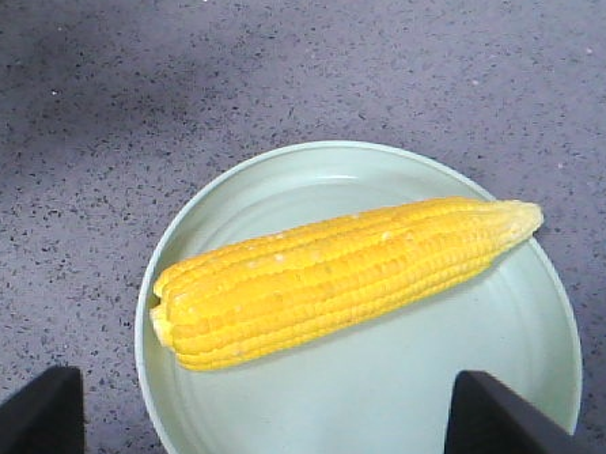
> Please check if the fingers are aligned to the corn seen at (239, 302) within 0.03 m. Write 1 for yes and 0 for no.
0
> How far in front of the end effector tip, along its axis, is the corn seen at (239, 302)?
14.1 cm
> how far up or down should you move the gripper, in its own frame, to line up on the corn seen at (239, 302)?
down 4.6 cm
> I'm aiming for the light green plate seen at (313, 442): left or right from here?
right
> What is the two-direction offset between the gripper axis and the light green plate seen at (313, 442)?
right 2.0 cm; down 10.8 cm
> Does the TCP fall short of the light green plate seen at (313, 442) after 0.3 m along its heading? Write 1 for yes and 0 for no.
0
